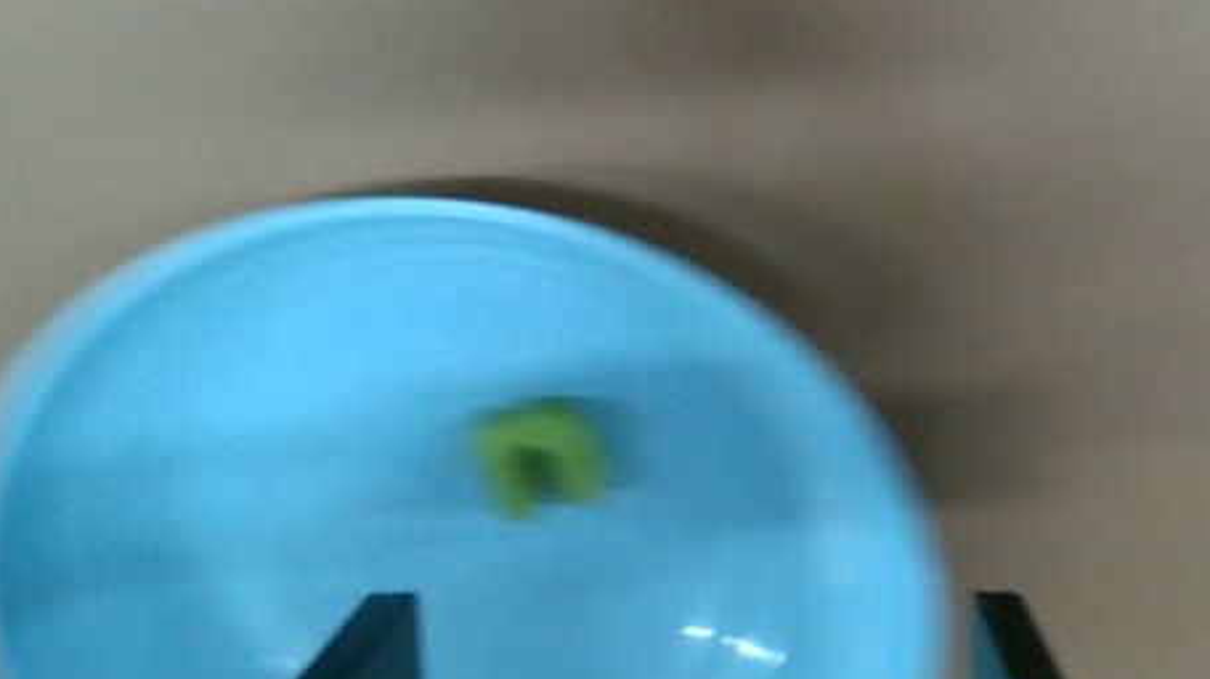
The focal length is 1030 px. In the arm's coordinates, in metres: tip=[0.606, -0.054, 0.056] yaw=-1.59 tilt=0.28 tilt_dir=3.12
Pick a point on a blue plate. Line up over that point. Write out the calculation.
Blue plate: pixel (224, 462)
Spot straight below the gripper: (711, 436)
Offset right in the image: about -0.104 m
Offset up in the image: about -0.004 m
Image right, in the arm's axes = (cos(yaw), sin(yaw)) = (cos(-1.59), sin(-1.59)) = (-0.019, -1.000)
Image up, in the arm's axes = (-sin(yaw), cos(yaw)) = (1.000, -0.019)
Move = offset right * image right + offset up * image up = -0.104 * (-0.019, -1.000) + (-0.004) * (1.000, -0.019) = (-0.002, 0.104) m
Goal = tip + move = (0.606, -0.054) + (-0.002, 0.104) = (0.604, 0.050) m
Distance to move = sqrt((-0.002)^2 + 0.104^2) = 0.104 m
Lined up to begin with (within 0.02 m)? 0.104 >= 0.02, so no
